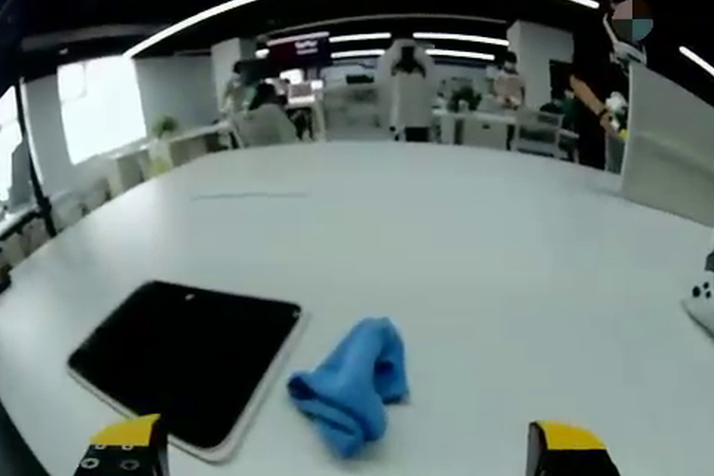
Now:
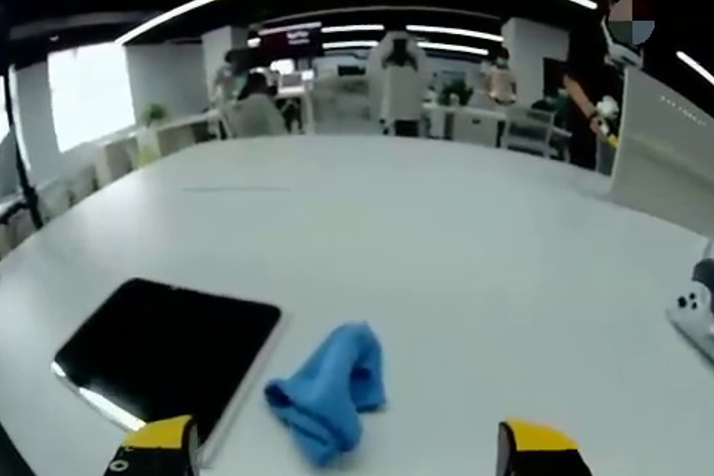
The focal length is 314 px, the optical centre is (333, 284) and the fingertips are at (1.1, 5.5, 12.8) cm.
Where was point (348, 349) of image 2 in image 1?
[371, 342]
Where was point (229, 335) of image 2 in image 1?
[249, 333]
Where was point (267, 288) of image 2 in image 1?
[287, 287]
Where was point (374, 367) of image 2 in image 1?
[397, 360]
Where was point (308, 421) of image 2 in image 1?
[333, 412]
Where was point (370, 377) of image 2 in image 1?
[393, 370]
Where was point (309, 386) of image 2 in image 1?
[334, 378]
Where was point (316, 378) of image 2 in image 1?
[341, 371]
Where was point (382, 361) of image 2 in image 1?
[404, 354]
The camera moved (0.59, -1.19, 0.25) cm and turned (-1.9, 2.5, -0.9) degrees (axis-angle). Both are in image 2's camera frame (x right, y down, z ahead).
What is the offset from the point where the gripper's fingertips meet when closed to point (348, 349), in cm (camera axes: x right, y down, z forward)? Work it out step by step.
In image 1: (371, 342)
Lens distortion: small
With the camera's turn undone = (371, 342) rotated by (1.9, -2.5, 0.9) degrees = (356, 332)
Disparity in y = 332 - 349 = -17 px
Pixels from centre = 332 - 284 = 48 px
Depth = (focal length * move down - pixels from centre * move ahead) / disparity = (314 * (-1.19) - 48 * 0.25) / (-17) = (-373.66 - 12) / (-17) = -385.66 / (-17) = 22.7 cm
Right of the camera = (x - centre x) * depth / focal length = (348 - 333) * 22.7 / 314 = 1.1 cm
Down from the camera = (y - centre y) * depth / focal length = (349 - 284) * 22.7 / 314 = 4.7 cm
Offset = (right, down, depth) - fingertips = (1.1, 4.7, 22.7) - (1.1, 5.5, 12.8) = (0.0, -0.8, 9.9) cm
If I closed now, would that point be between the fingertips? no
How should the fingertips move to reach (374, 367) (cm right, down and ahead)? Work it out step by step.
In image 1: (397, 360)
Lens distortion: small
With the camera's turn undone = (397, 360) rotated by (1.9, -2.5, 0.9) degrees = (381, 349)
Disparity in y = 349 - 367 = -18 px
Pixels from centre = 349 - 284 = 65 px
Depth = (focal length * move down - pixels from centre * move ahead) / disparity = (314 * (-1.19) - 65 * 0.25) / (-18) = (-373.66 - 16.25) / (-18) = -389.91 / (-18) = 21.7 cm
Right of the camera ~ 3.0 cm
Down from the camera ~ 5.9 cm
Offset = (right, down, depth) - fingertips = (3.0, 5.9, 21.7) - (1.1, 5.5, 12.8) = (1.9, 0.4, 8.9) cm
If I closed now, would that point be between the fingertips? no
